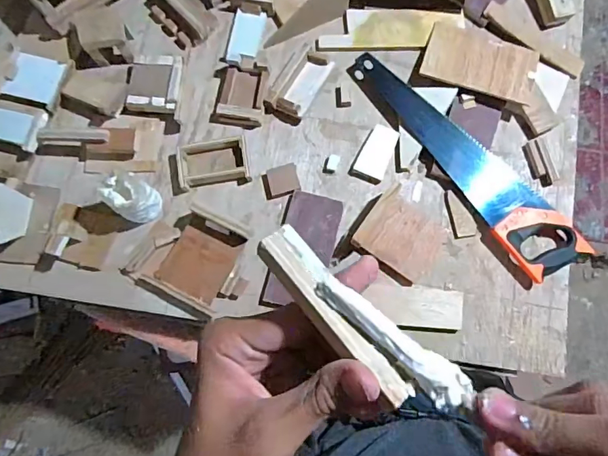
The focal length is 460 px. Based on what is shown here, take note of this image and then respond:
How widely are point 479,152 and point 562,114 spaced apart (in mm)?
199

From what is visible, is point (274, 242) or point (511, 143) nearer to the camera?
point (274, 242)

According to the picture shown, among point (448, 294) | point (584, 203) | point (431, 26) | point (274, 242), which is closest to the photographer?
point (274, 242)

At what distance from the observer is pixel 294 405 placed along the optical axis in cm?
20.7

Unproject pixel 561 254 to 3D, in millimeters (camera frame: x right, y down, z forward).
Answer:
(440, 46, 735)

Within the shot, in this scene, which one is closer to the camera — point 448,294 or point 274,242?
point 274,242

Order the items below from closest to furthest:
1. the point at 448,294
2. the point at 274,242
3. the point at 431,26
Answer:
the point at 274,242 < the point at 448,294 < the point at 431,26

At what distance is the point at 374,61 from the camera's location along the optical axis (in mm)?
831

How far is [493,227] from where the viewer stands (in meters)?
0.750

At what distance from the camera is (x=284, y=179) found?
2.652ft

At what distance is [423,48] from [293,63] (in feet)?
0.812

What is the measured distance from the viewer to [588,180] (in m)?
1.372

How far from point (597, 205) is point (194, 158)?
123.1 cm

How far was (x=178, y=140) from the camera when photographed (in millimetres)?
830

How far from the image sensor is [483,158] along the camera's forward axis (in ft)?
2.582

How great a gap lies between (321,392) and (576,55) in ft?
3.047

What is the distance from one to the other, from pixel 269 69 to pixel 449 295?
0.512 m

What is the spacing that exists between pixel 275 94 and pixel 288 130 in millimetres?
67

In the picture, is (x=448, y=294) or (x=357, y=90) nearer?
(x=448, y=294)

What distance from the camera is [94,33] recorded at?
33.38 inches

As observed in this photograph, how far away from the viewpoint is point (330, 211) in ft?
2.547

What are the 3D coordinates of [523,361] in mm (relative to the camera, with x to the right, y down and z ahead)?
(370, 225, 739)

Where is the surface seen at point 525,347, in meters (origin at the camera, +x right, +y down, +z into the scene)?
(0.376, 0.203, 0.742)
